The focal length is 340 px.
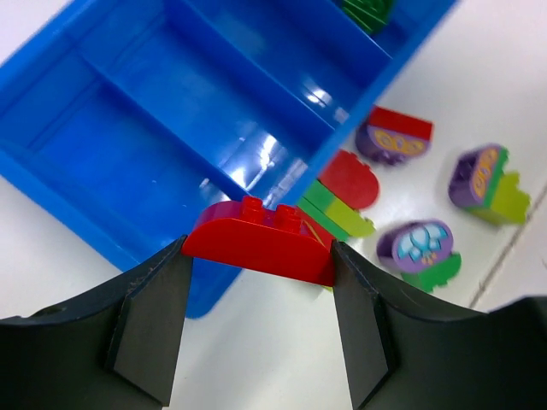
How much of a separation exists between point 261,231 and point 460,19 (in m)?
0.376

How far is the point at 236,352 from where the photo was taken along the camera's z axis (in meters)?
0.297

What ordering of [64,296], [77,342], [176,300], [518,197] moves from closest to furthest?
[77,342]
[176,300]
[64,296]
[518,197]

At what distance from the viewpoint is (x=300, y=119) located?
28.0cm

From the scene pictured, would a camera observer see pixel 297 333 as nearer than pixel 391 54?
Yes

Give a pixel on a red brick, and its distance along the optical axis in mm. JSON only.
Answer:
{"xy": [256, 237], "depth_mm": 129}

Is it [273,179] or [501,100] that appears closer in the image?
[273,179]

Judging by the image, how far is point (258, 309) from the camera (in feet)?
0.993

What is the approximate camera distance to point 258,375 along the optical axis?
29.8 cm

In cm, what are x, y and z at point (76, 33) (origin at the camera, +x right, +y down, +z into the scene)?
(-13.8, -11.8, 22.9)

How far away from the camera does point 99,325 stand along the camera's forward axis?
0.229 ft

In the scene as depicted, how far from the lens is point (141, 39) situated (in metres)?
0.295

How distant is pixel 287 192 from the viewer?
233mm

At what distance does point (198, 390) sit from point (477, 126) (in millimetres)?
380

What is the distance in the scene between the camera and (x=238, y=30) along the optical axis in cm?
31.4

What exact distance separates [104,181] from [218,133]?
10.6 cm

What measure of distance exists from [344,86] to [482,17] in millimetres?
189

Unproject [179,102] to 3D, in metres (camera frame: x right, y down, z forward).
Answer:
(-0.087, -0.092, 0.300)
